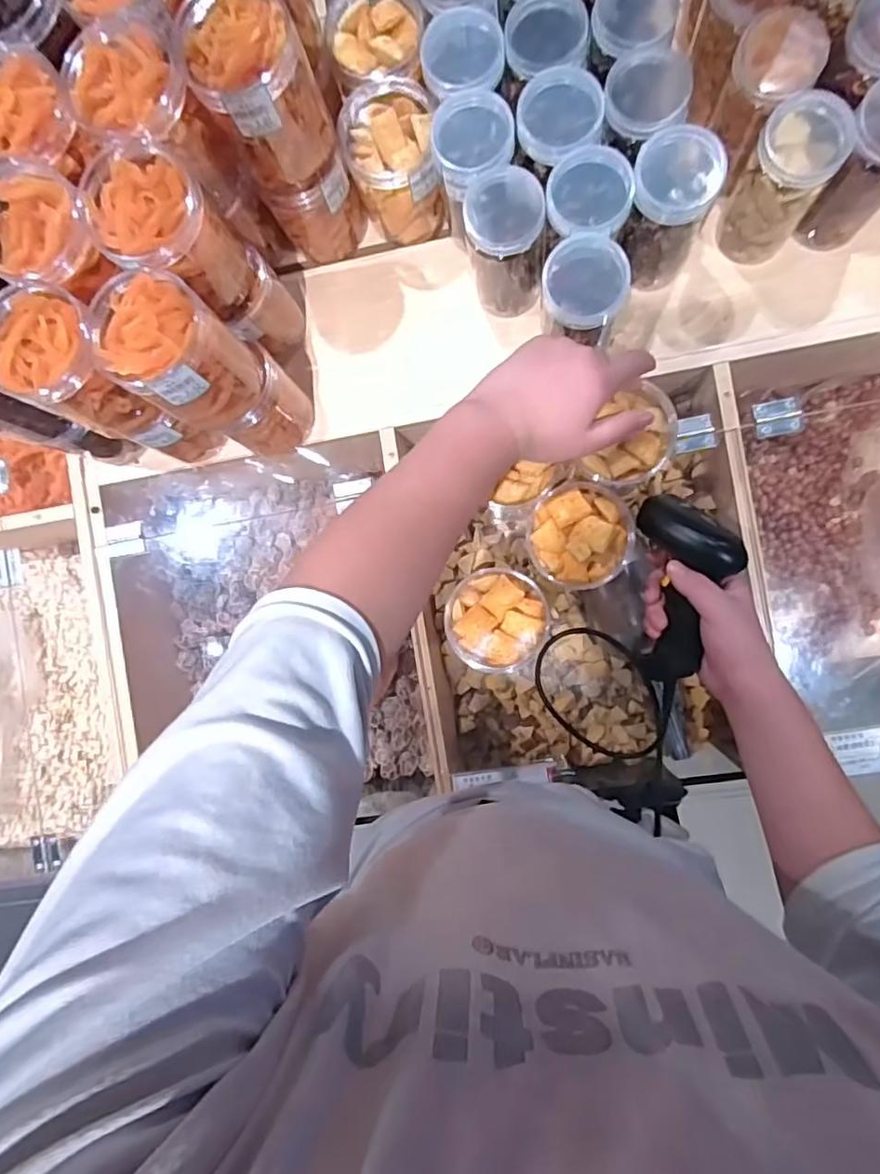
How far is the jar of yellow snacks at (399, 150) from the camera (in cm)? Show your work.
Endpoints: (377, 80), (413, 245)
True size ≈ 15.5 cm
Size in the image = √((413 − 377)² + (245 − 80)²) = 169 px
Focal length ≈ 600 px
Distance = focal length × true size / size in the image = 600 × 15.5 / 169 = 55.0 cm
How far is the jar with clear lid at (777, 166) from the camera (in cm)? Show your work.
Endpoints: (838, 96), (724, 255)
True size ≈ 16.5 cm
Size in the image = √((838 − 724)² + (255 − 96)²) = 196 px
Distance = focal length × true size / size in the image = 600 × 16.5 / 196 = 50.5 cm
